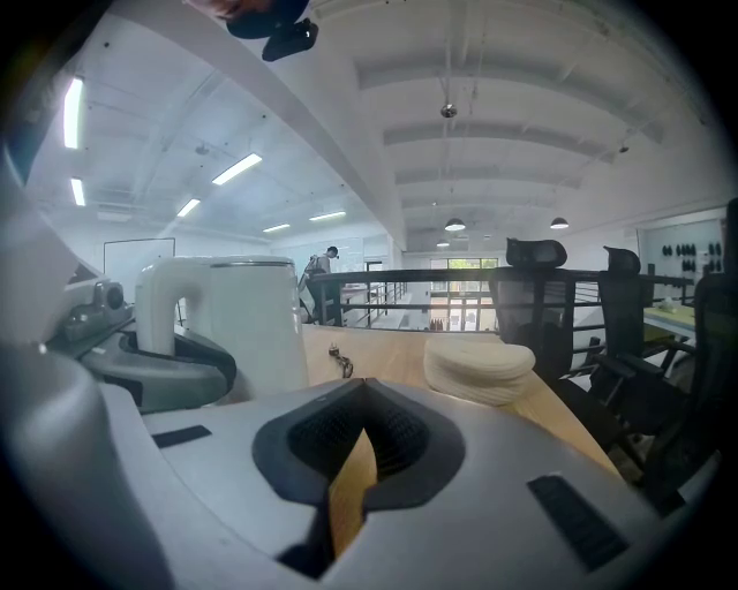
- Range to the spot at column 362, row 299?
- 8.0 feet from the camera.
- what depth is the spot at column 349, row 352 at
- Approximately 1.7 feet.
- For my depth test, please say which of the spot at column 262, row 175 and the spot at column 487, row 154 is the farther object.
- The farther one is the spot at column 262, row 175.
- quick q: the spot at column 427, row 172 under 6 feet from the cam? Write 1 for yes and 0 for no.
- 0
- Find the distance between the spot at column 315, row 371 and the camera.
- Somewhere near 1.3 feet.
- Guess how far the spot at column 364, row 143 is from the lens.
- It's roughly 6.0 feet from the lens.
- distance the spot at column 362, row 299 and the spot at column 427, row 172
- Just about 10.3 feet.
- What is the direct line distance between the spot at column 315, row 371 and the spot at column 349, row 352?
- Roughly 0.4 feet in a straight line.
